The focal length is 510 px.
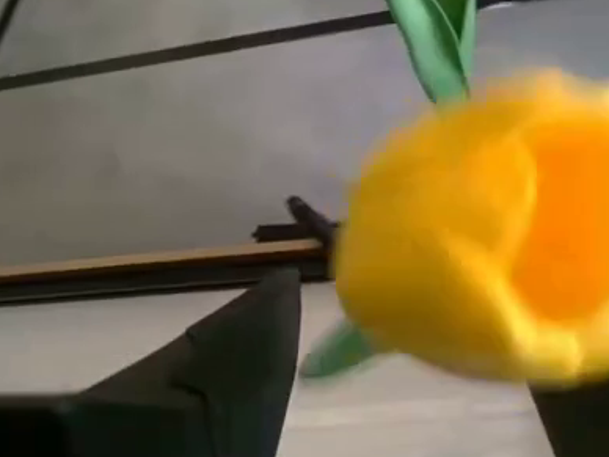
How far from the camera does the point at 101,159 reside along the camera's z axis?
1.698 meters

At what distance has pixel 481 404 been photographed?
310 millimetres

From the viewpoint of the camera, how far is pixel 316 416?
0.335 m

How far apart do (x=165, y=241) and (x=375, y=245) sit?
4.805 feet

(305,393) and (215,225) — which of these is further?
(215,225)

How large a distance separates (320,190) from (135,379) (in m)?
1.352

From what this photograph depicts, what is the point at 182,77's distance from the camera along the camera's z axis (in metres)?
1.781

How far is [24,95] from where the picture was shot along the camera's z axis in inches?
77.25

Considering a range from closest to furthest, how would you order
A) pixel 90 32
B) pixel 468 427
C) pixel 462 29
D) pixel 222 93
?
pixel 462 29 → pixel 468 427 → pixel 222 93 → pixel 90 32

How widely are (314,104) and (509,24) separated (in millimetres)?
662

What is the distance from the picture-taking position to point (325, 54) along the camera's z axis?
1.651 m

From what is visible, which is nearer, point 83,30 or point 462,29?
point 462,29

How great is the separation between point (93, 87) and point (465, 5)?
1952 mm

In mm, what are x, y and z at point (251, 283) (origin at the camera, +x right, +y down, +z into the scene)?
(-38, 40, 387)

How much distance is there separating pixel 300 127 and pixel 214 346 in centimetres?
149.8

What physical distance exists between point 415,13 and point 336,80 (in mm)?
1493

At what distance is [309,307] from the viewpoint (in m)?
0.369

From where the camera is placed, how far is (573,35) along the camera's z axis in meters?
1.414

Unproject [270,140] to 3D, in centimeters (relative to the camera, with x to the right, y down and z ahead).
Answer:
(-9.7, -26.7, 154.3)

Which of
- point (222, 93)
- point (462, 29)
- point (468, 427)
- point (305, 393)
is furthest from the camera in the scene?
point (222, 93)

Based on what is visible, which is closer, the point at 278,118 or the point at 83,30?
the point at 278,118

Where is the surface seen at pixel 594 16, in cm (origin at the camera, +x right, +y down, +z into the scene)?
(88.2, -64.6, 142.3)

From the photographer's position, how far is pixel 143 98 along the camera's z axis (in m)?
1.786
